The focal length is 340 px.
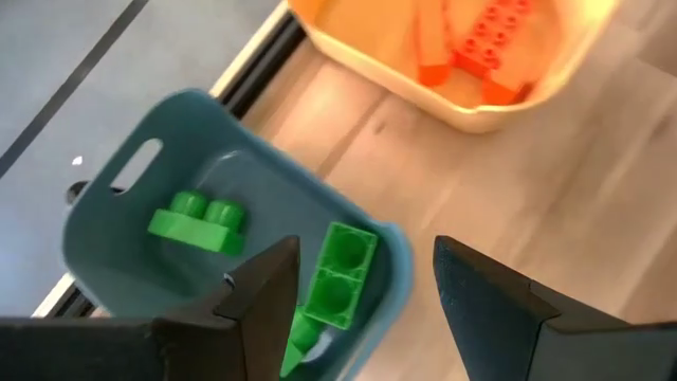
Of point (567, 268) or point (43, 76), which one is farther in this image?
point (43, 76)

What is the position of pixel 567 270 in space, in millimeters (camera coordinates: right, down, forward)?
(160, 54, 239)

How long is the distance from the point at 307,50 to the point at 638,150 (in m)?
0.274

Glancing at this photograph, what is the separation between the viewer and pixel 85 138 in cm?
130.7

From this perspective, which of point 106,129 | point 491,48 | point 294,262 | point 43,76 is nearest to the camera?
point 294,262

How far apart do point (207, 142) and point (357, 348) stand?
196 mm

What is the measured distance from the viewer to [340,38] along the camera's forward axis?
0.986 feet

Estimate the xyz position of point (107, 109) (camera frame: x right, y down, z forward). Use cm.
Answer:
(-90.7, -32.6, 131.6)

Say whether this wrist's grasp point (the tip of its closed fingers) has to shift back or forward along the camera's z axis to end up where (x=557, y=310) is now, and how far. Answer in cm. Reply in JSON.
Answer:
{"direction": "back", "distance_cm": 4.7}

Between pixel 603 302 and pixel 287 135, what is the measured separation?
0.872 ft

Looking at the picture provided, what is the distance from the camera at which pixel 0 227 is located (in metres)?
1.293

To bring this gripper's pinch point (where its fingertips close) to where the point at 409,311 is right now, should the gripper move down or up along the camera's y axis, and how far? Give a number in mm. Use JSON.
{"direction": "down", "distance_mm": 67}

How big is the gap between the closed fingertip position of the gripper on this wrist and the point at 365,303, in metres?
0.159

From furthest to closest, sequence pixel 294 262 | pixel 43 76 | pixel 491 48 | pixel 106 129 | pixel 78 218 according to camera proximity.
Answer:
pixel 43 76 > pixel 106 129 > pixel 491 48 > pixel 78 218 > pixel 294 262

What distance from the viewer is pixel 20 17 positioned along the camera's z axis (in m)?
1.491

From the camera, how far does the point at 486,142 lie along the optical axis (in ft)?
0.876

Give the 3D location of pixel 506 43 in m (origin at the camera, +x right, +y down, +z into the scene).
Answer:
(0.125, -0.113, 0.257)

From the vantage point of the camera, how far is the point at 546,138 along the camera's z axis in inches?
10.24

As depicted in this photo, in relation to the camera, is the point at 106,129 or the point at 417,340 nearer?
the point at 417,340

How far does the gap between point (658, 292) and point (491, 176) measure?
13.1cm

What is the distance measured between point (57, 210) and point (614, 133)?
5.314 feet

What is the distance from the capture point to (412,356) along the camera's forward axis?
0.244m

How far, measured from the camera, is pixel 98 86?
1.346 meters

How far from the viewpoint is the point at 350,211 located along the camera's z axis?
0.823 feet

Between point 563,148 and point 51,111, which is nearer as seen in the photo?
point 563,148

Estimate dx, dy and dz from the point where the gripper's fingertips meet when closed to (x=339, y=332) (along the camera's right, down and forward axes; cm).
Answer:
(-1.2, 8.5, 14.5)

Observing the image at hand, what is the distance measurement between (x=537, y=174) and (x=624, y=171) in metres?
0.059
